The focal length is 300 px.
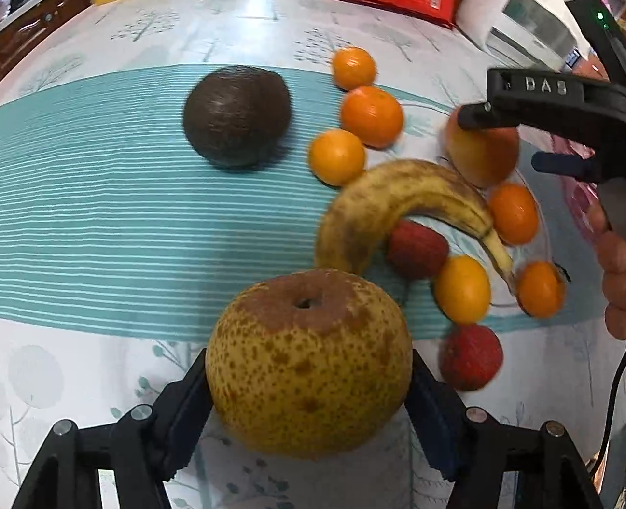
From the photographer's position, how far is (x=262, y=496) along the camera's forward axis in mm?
102

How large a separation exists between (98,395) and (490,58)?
764 millimetres

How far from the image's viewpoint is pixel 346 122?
7.20 inches

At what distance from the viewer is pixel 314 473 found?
4.38 inches

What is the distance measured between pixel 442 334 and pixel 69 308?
0.207 m

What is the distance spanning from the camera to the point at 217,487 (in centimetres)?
9.9

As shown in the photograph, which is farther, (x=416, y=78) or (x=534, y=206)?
(x=416, y=78)

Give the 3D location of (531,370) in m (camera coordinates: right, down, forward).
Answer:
(0.159, 0.079, 0.159)

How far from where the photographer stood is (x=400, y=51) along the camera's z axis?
12.26 inches

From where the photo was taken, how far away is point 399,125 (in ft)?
0.610

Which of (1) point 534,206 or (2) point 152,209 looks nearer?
(2) point 152,209

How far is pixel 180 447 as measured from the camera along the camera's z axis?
0.065 metres

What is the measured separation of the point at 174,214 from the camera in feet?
0.496

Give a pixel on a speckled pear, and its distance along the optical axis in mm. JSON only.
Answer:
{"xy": [309, 365], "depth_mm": 70}

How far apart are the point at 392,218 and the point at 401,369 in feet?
0.285

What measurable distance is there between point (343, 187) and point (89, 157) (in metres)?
0.175

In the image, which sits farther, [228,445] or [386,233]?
[386,233]

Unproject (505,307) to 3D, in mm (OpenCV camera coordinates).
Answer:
(135, 34, 174)
